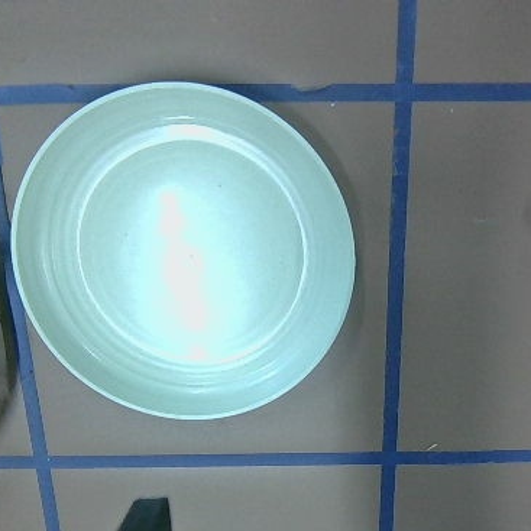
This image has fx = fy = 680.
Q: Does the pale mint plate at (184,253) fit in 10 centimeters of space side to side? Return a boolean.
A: false
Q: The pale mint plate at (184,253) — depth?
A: about 16.1 inches
